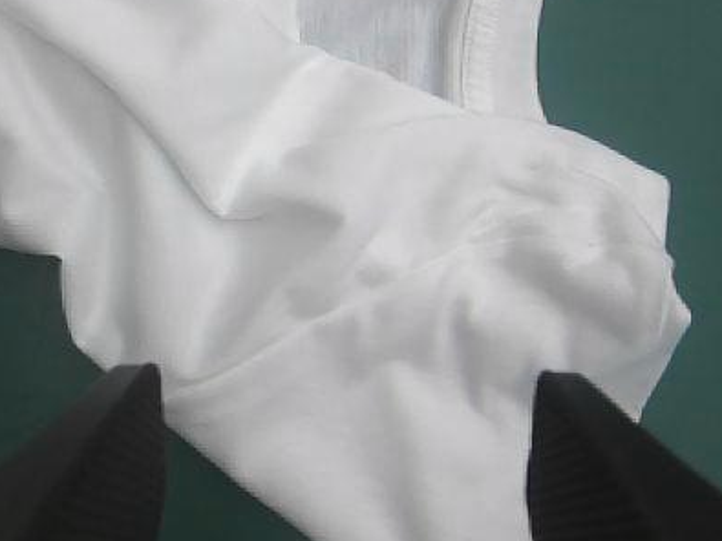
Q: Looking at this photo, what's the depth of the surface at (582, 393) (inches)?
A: 4.4 inches
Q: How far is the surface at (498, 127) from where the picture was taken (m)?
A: 0.304 meters
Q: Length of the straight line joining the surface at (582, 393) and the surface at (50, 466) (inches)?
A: 2.4 inches
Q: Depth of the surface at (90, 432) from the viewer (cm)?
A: 9.9 centimeters
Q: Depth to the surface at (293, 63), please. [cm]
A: 29.2 centimeters
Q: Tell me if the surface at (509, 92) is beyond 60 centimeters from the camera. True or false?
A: false
